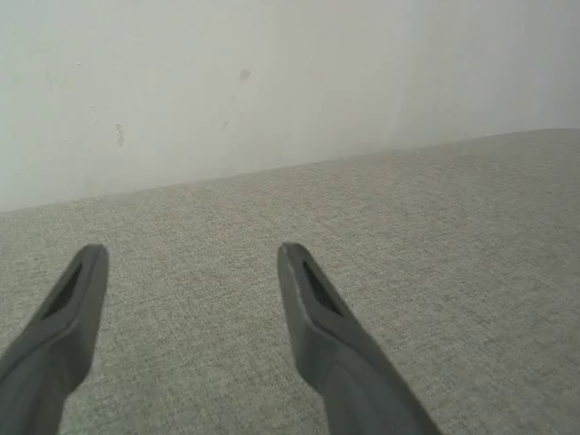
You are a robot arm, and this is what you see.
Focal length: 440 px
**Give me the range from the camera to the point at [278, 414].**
13.8 centimetres

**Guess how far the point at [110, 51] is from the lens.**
32.8 centimetres

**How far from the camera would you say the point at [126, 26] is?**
32.5 centimetres

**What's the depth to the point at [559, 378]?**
16.5 centimetres

